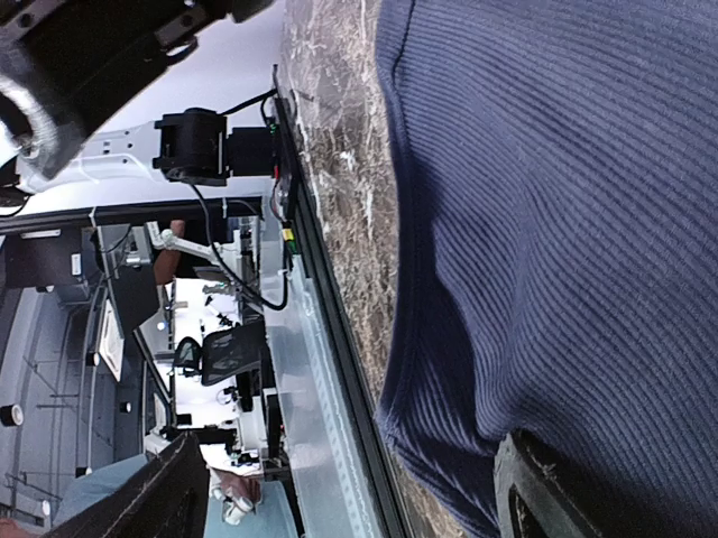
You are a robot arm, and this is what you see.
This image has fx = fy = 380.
Along the camera's viewing axis, the point at <589, 276> is 7 centimetres out.
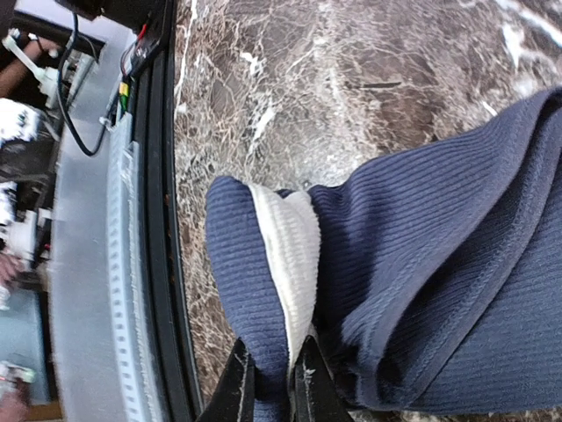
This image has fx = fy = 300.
Along the camera's viewing axis, the point at <416, 209> is 9 centimetres out.
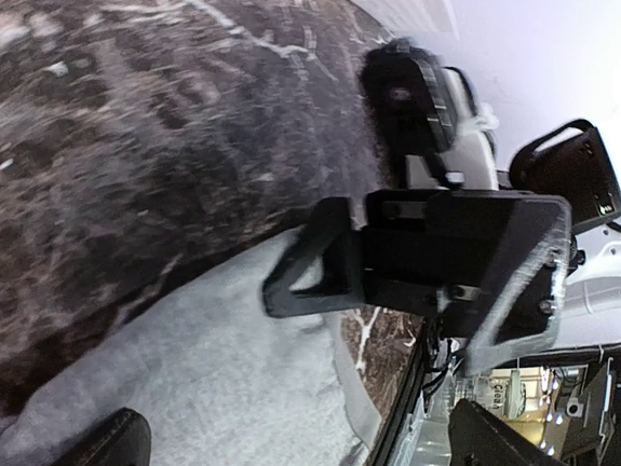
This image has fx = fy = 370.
Along the camera's viewing axis, the point at <179, 361> is 12 centimetres out.
